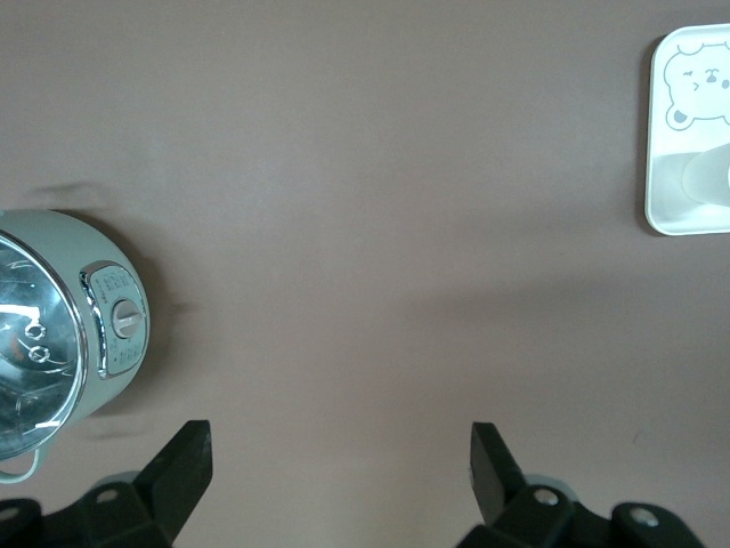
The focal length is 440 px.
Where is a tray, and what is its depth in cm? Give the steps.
Position in the image: (683, 217)
Endpoints: (687, 27), (687, 234)
Span in pixels = 234 − 27 = 207 px
Actual span ≈ 22.2 cm
Depth = focal length × actual span ÷ span in pixels = 440 × 22.2 ÷ 207 = 47.2 cm
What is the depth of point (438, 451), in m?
0.57
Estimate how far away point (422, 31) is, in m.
0.48
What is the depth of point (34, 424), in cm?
46.2
